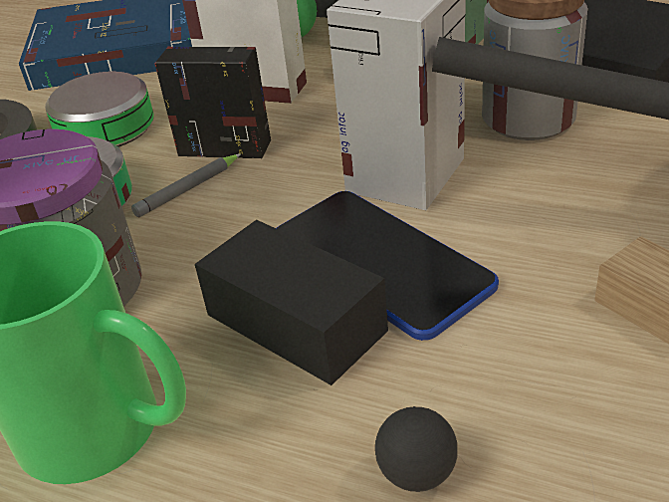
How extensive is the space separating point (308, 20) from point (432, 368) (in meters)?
0.451

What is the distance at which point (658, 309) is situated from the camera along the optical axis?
44.5 centimetres

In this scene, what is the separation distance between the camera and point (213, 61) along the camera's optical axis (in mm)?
601

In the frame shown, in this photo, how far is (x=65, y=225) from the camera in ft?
1.328

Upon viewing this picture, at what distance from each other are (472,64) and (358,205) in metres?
0.131

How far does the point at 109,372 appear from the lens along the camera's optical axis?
0.392 metres

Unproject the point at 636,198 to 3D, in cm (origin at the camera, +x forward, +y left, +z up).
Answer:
(56.0, -21.1, 3.7)

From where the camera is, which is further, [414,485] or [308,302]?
[308,302]

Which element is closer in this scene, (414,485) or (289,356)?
(414,485)

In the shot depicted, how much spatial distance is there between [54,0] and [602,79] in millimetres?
720

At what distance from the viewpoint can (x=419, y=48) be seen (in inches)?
19.49

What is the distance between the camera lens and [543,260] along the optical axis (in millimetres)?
518

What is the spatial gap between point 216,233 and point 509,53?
234mm

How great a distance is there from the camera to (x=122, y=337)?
0.400 m

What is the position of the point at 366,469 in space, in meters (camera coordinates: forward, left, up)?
(0.405, -0.016, -0.110)

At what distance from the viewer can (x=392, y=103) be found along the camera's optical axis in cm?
52.9

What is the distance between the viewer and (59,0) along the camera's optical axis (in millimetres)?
967

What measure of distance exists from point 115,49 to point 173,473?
48.5cm

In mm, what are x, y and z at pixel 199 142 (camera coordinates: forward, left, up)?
(648, 107, 86)

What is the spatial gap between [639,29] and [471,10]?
0.148m
